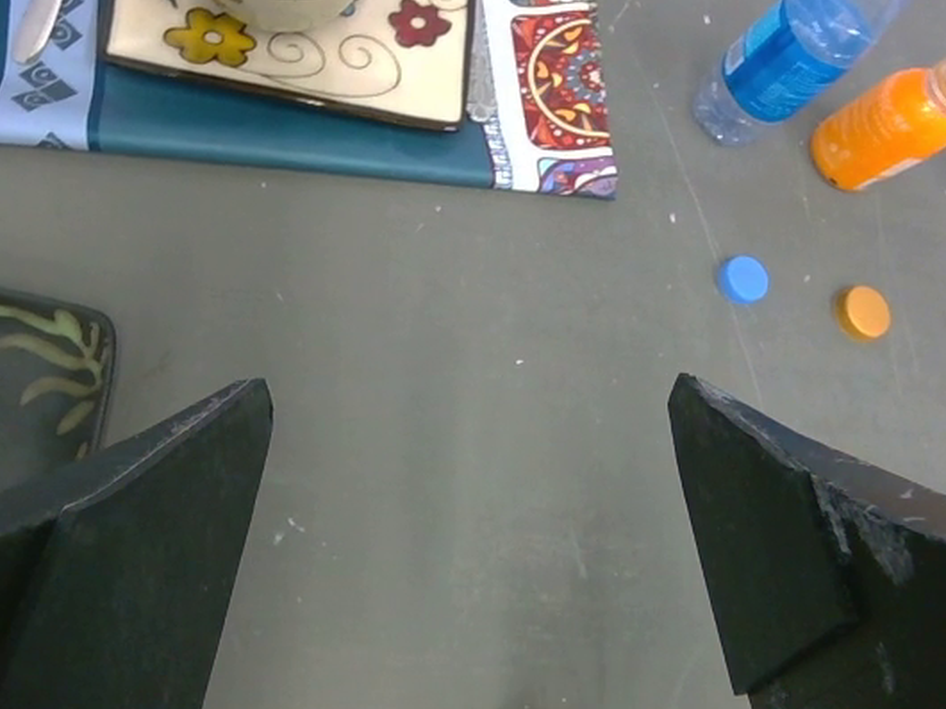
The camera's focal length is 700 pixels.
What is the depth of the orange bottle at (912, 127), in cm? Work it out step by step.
Physical span ≈ 5.9 cm
Endpoints: (886, 80), (928, 155)
Span in pixels = sqrt((928 - 886)^2 + (155 - 80)^2) = 86 px
Depth = focal length * physical span / span in pixels = 700 * 5.9 / 86 = 48.0 cm
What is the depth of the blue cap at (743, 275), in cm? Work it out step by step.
Physical span ≈ 3.3 cm
Endpoints: (743, 256), (743, 302)
Span in pixels = 302 - 256 = 46 px
Depth = focal length * physical span / span in pixels = 700 * 3.3 / 46 = 50.2 cm
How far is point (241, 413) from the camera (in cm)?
13.2
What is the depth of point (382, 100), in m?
0.42
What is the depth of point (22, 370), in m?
0.33
